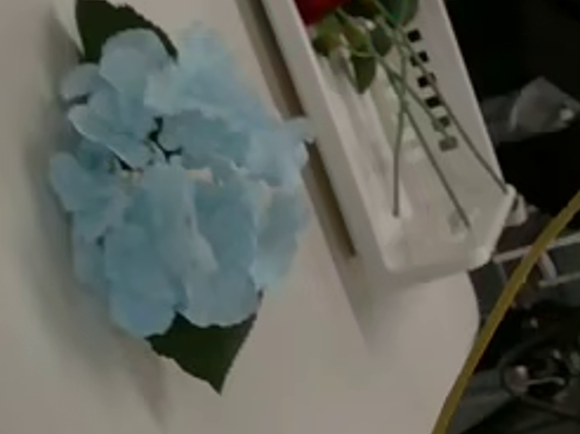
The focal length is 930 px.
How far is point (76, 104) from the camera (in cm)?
53.9
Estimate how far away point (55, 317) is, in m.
0.48
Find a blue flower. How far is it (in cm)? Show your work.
Pixel: (161, 185)
Edges: (178, 57), (178, 314)
Apparent span = 314 − 57 = 257 px
Actual span ≈ 13.7 cm
Depth = focal length × actual span ÷ apparent span = 930 × 13.7 ÷ 257 = 49.6 cm
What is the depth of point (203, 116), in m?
0.49
